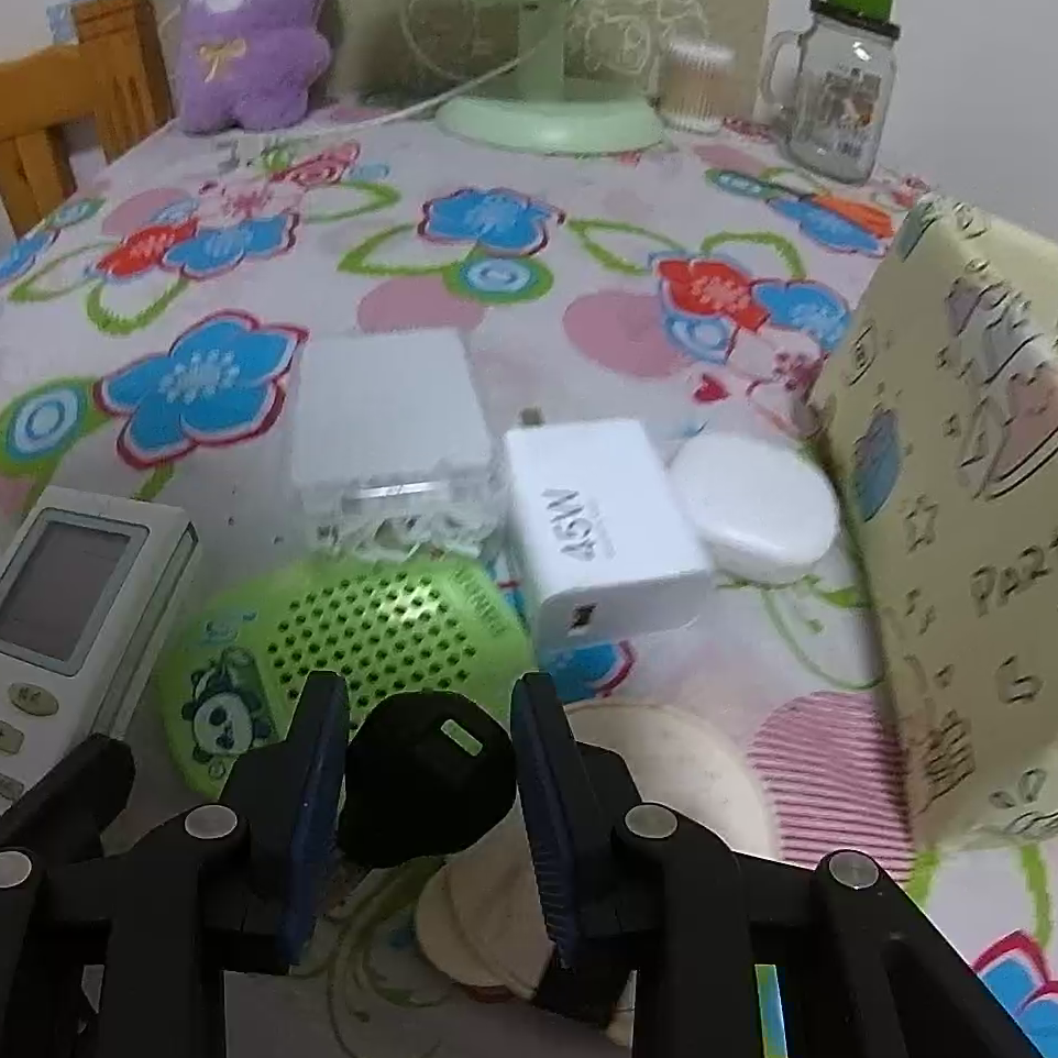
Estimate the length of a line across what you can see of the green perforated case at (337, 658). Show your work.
True span ≈ 9.1 cm
Opposite edges: (161, 703), (515, 614)
Apparent span = √((515 - 161)² + (703 - 614)²) = 365 px
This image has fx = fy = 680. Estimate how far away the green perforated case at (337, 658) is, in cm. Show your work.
Depth = focal length · true span / apparent span = 680 · 9.1 / 365 = 17.0 cm
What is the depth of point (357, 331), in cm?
26.1
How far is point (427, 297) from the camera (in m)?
0.28
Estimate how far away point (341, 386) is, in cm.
18.9
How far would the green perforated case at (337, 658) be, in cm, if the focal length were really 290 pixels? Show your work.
Depth = focal length · true span / apparent span = 290 · 9.1 / 365 = 7.2 cm
